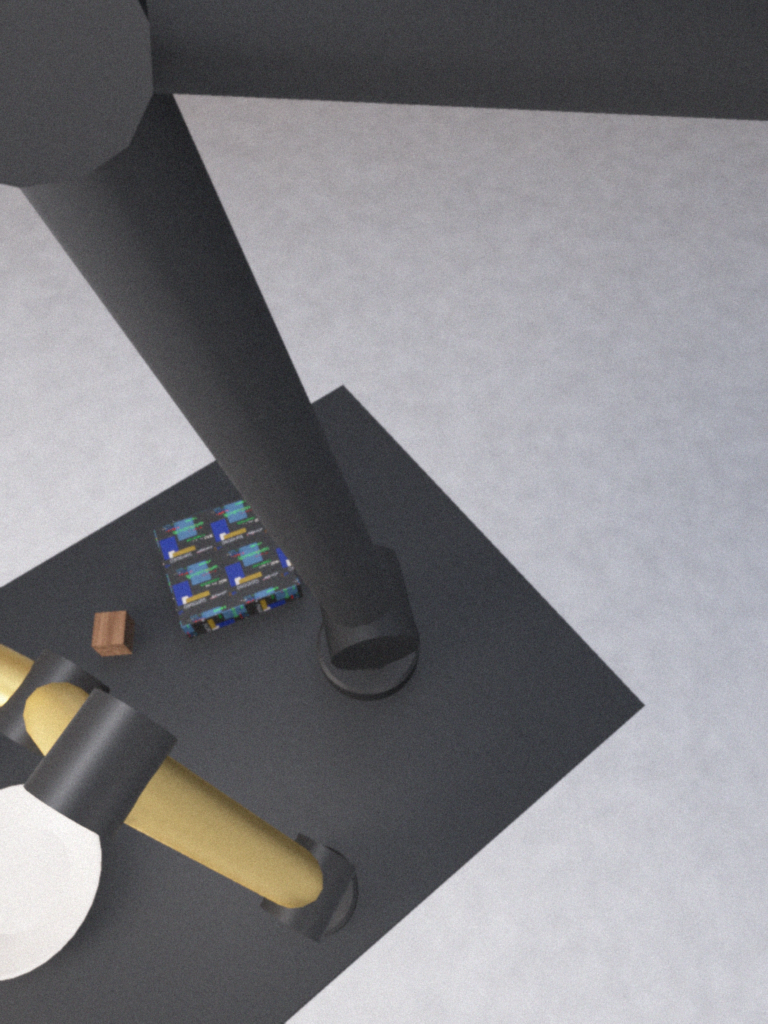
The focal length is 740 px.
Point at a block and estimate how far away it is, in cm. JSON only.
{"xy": [113, 633], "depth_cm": 83.1}
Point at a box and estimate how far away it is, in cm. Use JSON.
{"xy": [224, 567], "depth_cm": 86.6}
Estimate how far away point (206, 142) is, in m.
2.654
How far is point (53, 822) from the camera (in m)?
0.759
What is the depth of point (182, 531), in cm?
89.0
